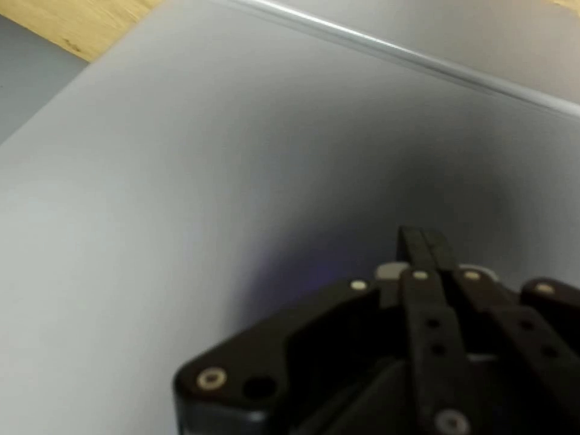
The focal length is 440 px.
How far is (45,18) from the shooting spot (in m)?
0.728

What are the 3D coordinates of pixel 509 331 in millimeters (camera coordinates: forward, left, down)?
(89, -46, 24)

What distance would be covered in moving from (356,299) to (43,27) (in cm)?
81.0

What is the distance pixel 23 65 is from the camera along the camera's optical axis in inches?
33.10

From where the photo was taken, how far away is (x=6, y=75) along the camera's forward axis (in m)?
0.858

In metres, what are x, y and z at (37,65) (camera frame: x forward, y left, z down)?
(0.838, 0.446, -0.271)

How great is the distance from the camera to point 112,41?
0.731 m

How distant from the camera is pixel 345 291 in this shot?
11.6 centimetres

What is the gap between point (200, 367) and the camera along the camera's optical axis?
9.0 centimetres

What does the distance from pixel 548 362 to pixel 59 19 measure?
82.9 cm

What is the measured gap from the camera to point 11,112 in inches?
35.82

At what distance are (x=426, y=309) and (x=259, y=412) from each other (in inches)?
1.72

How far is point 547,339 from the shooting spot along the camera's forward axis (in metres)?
0.086

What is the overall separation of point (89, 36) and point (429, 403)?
0.808 metres

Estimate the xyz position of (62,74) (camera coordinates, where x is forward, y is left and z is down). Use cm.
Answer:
(84.5, 40.8, -25.9)

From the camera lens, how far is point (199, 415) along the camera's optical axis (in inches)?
3.21
